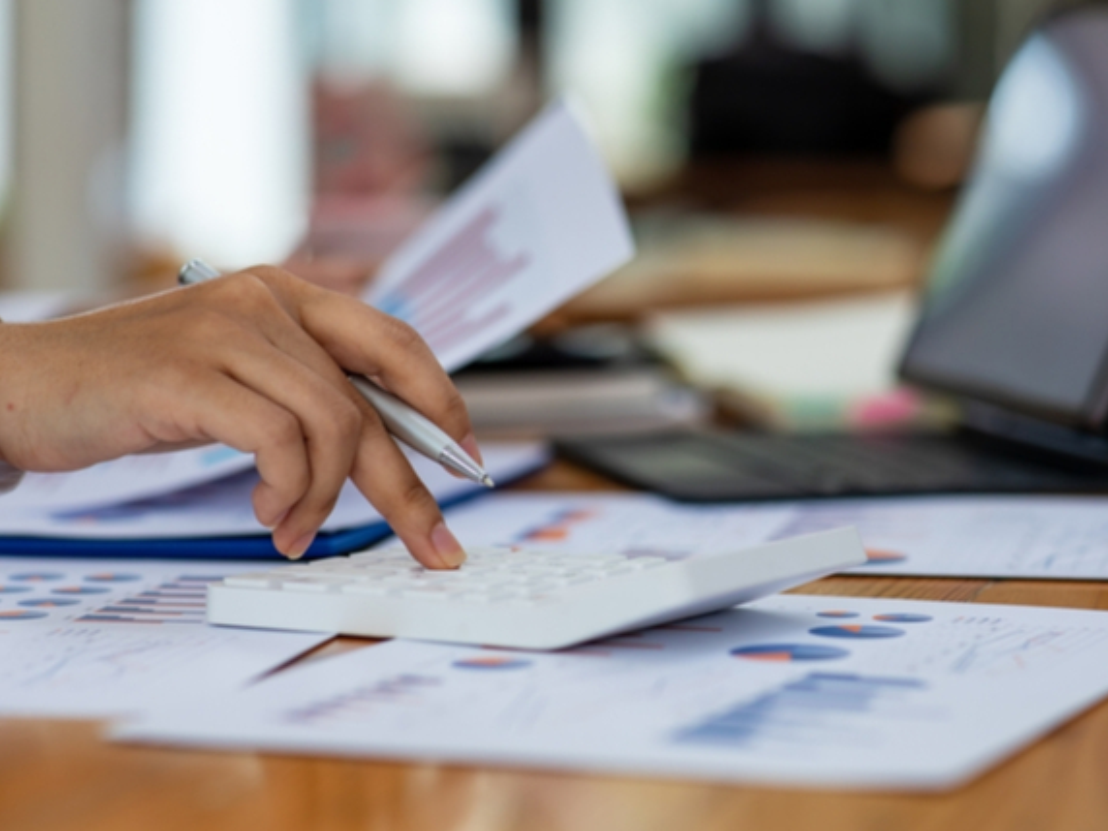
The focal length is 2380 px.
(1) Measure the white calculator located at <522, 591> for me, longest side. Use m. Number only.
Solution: 0.188
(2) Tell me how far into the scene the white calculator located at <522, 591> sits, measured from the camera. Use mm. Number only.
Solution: 681
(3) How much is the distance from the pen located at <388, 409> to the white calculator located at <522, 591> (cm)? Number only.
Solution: 10.8
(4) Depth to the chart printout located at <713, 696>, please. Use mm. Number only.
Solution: 621
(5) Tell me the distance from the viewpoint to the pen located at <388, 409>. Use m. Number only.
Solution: 0.762
